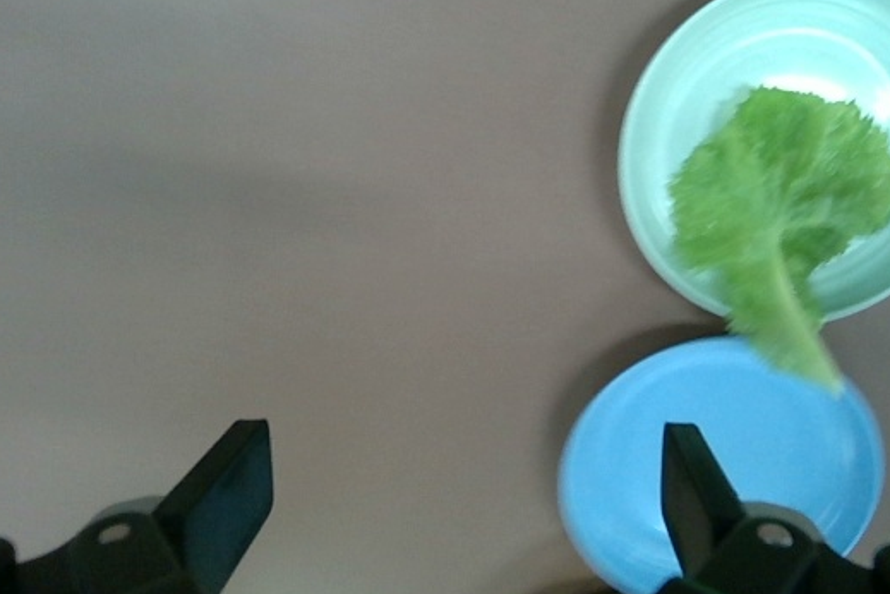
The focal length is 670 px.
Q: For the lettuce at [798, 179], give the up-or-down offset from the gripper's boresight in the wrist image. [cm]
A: up: 6.0
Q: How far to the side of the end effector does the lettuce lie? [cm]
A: right: 17.2
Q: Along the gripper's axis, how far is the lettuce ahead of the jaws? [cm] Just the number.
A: 21.2
